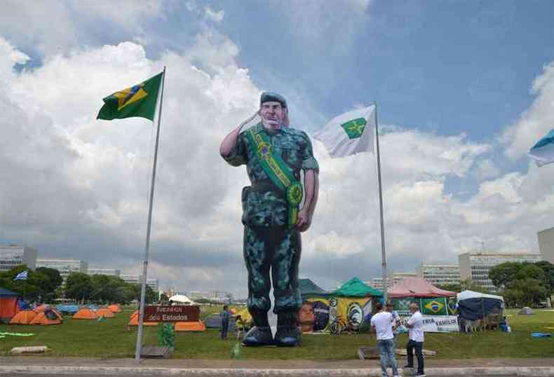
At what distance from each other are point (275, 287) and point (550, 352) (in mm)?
8524

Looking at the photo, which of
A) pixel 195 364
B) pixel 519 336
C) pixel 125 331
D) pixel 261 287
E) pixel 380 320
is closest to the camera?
pixel 380 320

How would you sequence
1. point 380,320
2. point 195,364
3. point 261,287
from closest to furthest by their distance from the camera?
point 380,320, point 195,364, point 261,287

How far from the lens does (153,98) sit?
13812 millimetres

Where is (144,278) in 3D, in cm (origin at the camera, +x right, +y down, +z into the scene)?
(-347, 235, 1205)

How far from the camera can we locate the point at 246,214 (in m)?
15.8

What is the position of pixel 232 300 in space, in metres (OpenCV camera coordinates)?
(-6.93, 17.41, 71.81)

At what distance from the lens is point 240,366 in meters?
11.0

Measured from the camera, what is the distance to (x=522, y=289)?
73.4 meters

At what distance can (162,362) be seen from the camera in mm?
11781

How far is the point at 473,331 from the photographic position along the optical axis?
24844 millimetres

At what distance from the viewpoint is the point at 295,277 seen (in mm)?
15852

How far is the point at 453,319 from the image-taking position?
24.7 m

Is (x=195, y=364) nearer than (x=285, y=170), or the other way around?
(x=195, y=364)

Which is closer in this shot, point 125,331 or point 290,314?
point 290,314

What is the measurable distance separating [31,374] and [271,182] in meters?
8.69

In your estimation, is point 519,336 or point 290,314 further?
point 519,336

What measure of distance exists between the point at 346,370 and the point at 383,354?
1557mm

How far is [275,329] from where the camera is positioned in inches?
614

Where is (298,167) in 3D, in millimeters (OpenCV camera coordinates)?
(743, -719, 16031)

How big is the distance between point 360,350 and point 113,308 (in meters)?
47.6

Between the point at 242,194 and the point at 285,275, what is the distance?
3.21 metres

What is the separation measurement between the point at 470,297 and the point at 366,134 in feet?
54.5
